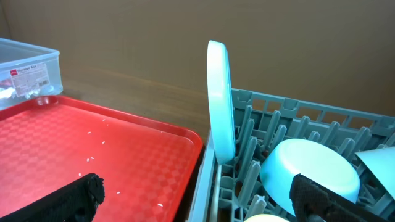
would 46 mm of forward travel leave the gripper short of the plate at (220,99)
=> Yes.
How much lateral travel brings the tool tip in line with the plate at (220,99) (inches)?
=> Right by 0.9 in.
